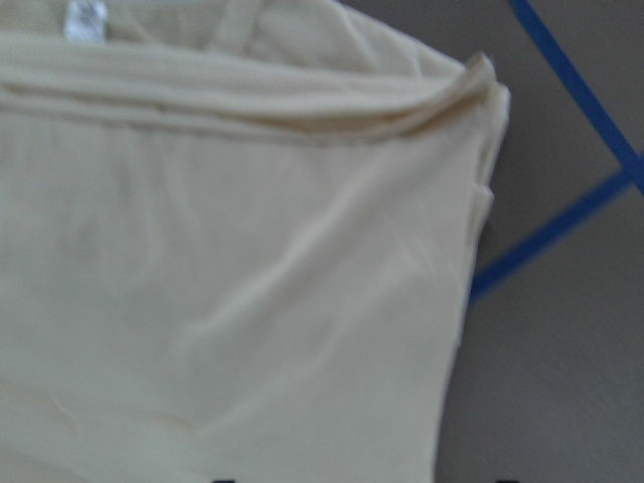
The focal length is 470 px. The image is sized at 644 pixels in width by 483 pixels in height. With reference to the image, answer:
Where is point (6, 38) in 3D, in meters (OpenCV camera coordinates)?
(-0.177, -0.113, 0.258)

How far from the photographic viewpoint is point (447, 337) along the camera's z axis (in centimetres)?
25.3

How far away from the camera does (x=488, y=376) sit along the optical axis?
250 millimetres

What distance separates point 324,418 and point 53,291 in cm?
16.9

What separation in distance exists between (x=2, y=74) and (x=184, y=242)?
13.7 cm

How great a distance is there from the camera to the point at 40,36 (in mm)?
259

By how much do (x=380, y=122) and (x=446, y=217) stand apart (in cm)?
6.3

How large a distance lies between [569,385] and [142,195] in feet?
0.84

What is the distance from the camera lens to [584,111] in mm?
251

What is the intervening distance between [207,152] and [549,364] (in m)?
0.22

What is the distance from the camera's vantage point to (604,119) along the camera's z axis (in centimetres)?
25.1

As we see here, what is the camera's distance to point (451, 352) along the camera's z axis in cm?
25.3

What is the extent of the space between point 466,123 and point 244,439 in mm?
213

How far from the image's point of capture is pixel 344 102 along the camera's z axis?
252 millimetres

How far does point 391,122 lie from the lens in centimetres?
25.3

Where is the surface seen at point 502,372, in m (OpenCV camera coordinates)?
(0.096, 0.071, 0.249)

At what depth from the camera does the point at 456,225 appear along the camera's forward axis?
25.2 cm

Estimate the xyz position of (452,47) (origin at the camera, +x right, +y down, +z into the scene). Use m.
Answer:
(0.070, -0.104, 0.253)
